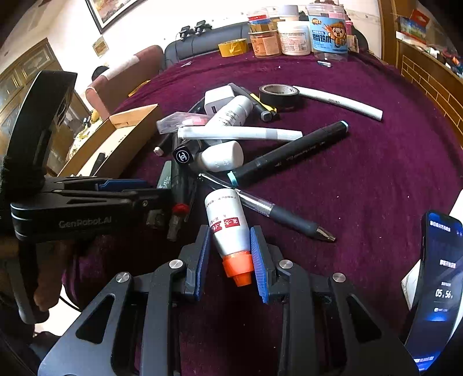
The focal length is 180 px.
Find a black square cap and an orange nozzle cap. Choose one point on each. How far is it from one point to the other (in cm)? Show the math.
Black square cap: pixel (183, 156), depth ~ 16.3 cm
Orange nozzle cap: pixel (238, 263), depth ~ 10.3 cm
Gap in the image plane ~ 9.2 cm
Depth gap = 16.3 - 10.3 = 6.0 cm
Distance = sqrt(gap in the image plane**2 + depth gap**2) = sqrt(9.2**2 + 6.0**2) = 11.0 cm
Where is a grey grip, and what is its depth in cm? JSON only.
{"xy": [277, 210], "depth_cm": 13.3}
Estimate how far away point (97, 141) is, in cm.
32.8
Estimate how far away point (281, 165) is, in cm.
16.7
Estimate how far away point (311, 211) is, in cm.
13.3
